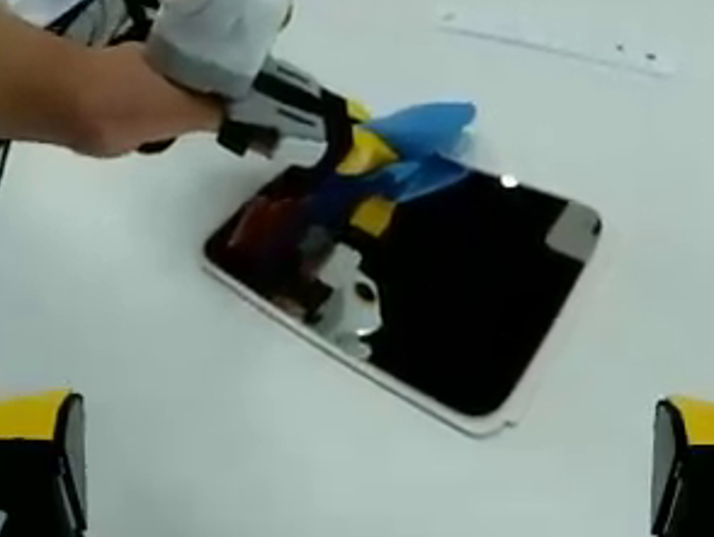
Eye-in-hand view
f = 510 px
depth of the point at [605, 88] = 381 millimeters
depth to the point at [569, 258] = 279 millimeters
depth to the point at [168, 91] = 256 millimeters
